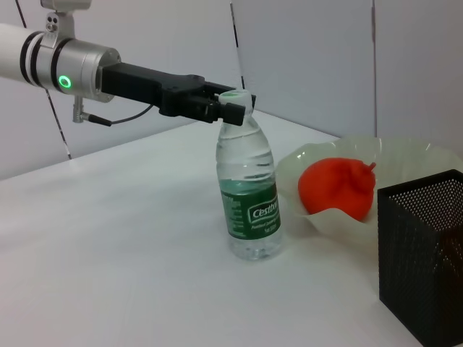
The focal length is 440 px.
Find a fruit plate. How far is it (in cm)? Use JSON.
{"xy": [402, 159], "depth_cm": 57.2}
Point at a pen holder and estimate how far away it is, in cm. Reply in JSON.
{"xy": [418, 307], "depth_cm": 34.0}
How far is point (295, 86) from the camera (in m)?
0.84
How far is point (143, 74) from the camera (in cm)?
42.0
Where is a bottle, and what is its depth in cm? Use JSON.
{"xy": [244, 158], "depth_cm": 43.2}
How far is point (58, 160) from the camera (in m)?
0.89
